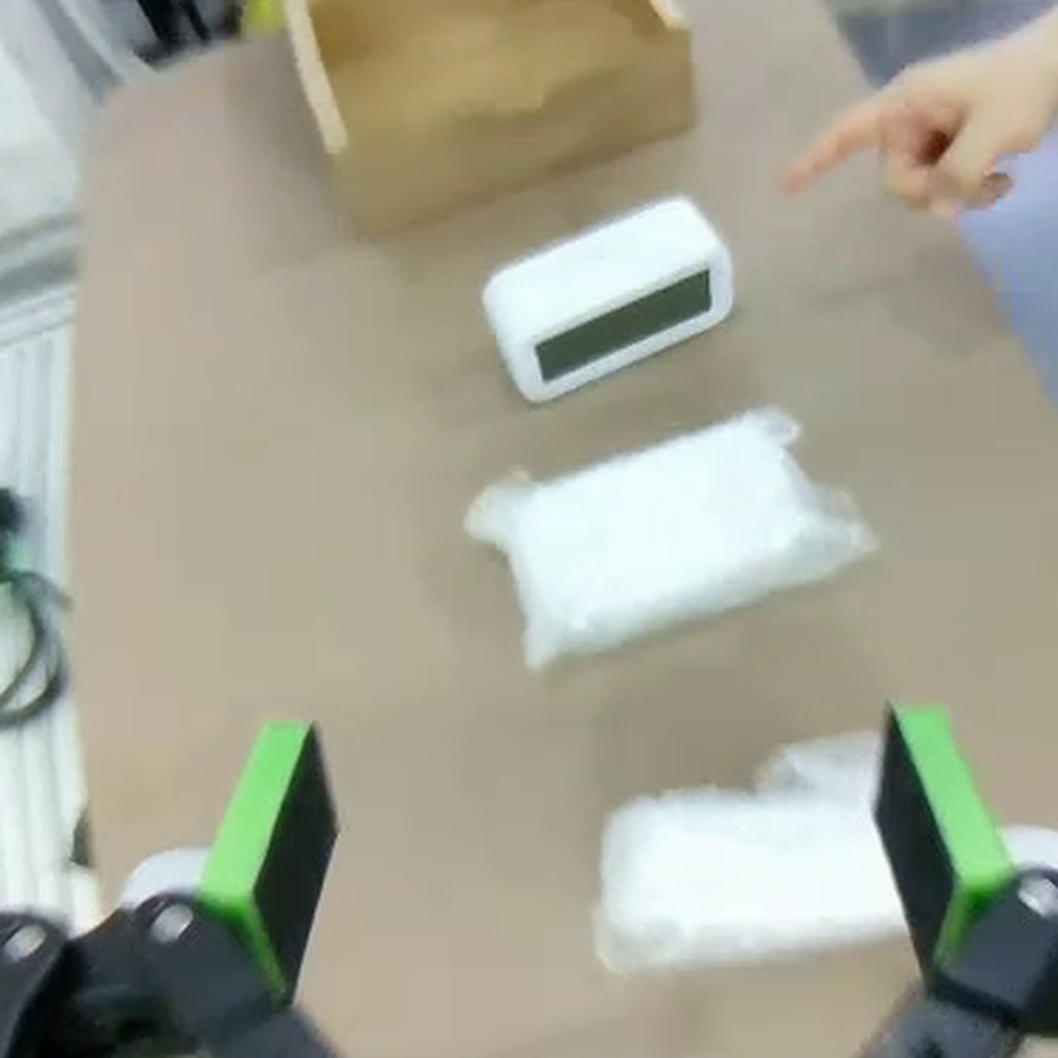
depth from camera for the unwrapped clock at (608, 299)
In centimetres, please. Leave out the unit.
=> 54.6
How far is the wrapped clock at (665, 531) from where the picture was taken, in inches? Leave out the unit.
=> 19.7
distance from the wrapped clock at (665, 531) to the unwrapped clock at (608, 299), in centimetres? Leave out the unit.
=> 13.1
